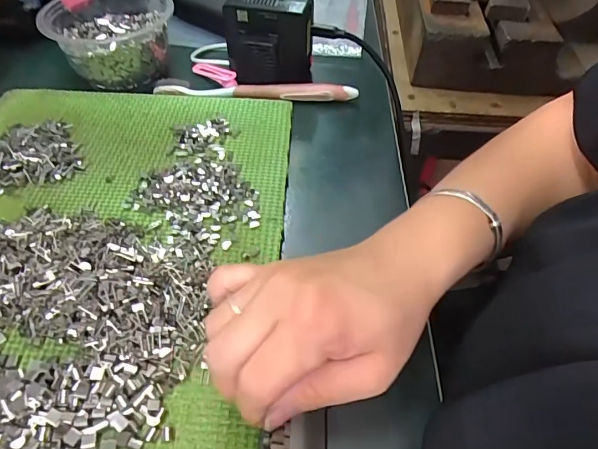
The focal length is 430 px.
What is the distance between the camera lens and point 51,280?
24.7 cm

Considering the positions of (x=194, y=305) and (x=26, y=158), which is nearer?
(x=194, y=305)

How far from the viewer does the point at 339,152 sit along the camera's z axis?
1.193ft

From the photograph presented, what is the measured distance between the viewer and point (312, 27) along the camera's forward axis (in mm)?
396

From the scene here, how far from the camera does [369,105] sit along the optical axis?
41.3 cm

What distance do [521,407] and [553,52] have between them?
38.0cm

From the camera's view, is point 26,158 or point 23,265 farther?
point 26,158

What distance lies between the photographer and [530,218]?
25.0cm

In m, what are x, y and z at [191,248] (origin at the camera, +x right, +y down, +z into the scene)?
(-0.070, 0.016, 0.283)

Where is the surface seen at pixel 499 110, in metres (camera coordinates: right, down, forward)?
(0.197, -0.112, 0.428)

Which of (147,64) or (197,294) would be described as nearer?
(197,294)

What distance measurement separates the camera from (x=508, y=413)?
15.1cm

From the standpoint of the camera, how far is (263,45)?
38.7cm

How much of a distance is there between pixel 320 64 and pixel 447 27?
12.8 cm

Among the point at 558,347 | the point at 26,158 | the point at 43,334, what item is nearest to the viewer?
the point at 558,347

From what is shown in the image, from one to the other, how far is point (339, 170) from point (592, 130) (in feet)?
0.56

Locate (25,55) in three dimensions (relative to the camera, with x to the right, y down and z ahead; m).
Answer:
(-0.283, -0.174, 0.449)

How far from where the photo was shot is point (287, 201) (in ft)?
1.07

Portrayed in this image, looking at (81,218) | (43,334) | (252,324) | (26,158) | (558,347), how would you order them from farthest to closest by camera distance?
1. (26,158)
2. (81,218)
3. (43,334)
4. (252,324)
5. (558,347)

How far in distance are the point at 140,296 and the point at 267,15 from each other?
0.897ft

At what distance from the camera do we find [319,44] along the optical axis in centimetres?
44.7

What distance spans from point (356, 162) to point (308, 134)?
0.05 metres

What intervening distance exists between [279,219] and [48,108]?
0.806 feet
